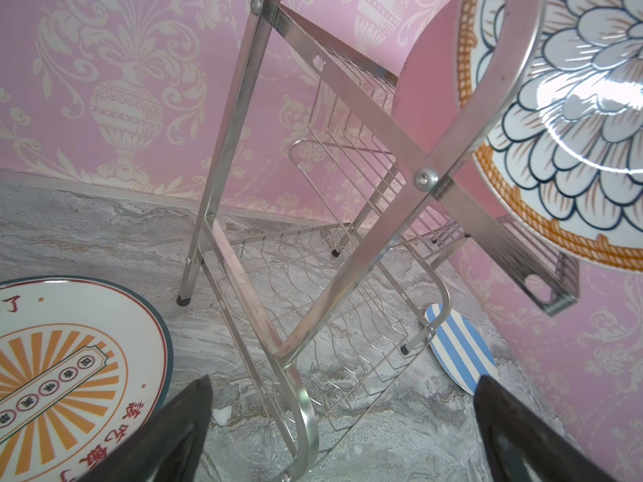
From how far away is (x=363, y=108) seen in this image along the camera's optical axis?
0.14 meters

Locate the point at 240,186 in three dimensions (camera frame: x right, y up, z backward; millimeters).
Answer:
(-154, 100, -539)

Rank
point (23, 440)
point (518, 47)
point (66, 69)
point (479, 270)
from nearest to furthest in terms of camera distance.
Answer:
1. point (518, 47)
2. point (23, 440)
3. point (66, 69)
4. point (479, 270)

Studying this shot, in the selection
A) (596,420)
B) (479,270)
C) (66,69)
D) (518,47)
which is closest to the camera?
(518,47)

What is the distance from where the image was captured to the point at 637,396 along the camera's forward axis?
0.53m

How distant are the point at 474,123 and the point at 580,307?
81.2 centimetres

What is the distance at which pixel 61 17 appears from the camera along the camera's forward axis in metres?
0.32

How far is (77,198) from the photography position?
1.328 feet

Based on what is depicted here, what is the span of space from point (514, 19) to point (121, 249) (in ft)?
1.49

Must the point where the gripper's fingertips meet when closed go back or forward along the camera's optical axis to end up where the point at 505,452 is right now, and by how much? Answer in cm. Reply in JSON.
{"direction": "back", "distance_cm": 1.7}

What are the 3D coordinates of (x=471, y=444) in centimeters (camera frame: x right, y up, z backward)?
(25.3, -31.8, -43.7)

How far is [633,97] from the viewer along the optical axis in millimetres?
141

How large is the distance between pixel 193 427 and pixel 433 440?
1.487 ft

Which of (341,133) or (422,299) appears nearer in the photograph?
(341,133)

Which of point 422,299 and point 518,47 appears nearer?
point 518,47

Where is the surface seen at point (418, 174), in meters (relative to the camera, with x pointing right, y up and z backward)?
(0.042, 0.027, -0.114)

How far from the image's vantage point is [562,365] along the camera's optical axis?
0.65m

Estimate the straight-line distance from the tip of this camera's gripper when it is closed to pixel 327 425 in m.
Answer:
0.31

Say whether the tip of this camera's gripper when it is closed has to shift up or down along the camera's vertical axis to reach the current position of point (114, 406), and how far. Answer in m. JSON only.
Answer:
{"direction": "down", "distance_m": 0.097}

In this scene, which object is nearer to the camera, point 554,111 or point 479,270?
point 554,111

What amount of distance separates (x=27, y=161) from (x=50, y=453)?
36.3 cm

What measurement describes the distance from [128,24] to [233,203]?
11.39 inches

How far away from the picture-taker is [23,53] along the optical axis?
1.074 ft

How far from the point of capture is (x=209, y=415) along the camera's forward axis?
99mm

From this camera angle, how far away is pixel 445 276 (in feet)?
2.56

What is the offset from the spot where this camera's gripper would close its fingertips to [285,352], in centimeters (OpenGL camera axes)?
(-3.4, -3.0, -11.2)

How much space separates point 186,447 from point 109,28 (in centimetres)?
43.1
